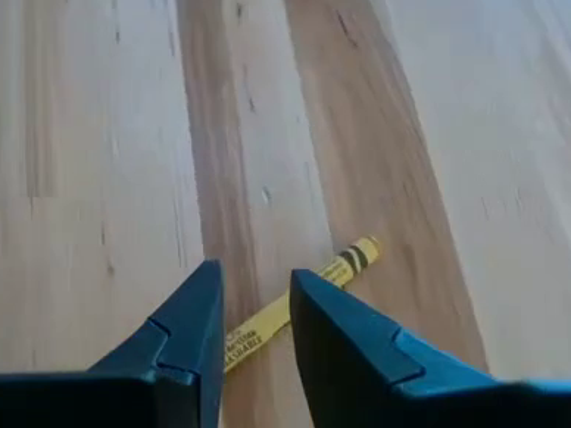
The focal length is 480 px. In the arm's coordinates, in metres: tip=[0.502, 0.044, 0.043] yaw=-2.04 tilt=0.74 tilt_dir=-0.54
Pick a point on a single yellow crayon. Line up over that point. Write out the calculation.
Single yellow crayon: pixel (264, 327)
Going straight down, the gripper lands at: (248, 314)
Gap right in the picture ≈ 0.005 m
Gap up in the picture ≈ -0.003 m
Picture right, in the arm's axes = (cos(yaw), sin(yaw)) = (cos(-2.04), sin(-2.04)) = (-0.452, -0.892)
Picture up, in the arm's axes = (-sin(yaw), cos(yaw)) = (0.892, -0.452)
Move = gap right · picture right + gap up · picture up = 0.005 · (-0.452, -0.892) + (-0.003) · (0.892, -0.452) = (-0.005, -0.003) m
Goal = tip + move = (0.502, 0.044) + (-0.005, -0.003) = (0.497, 0.041) m
Length of the move = √((-0.005)² + (-0.003)²) = 0.006 m
Lined up already (within 0.02 m)? 0.006 < 0.02, so yes
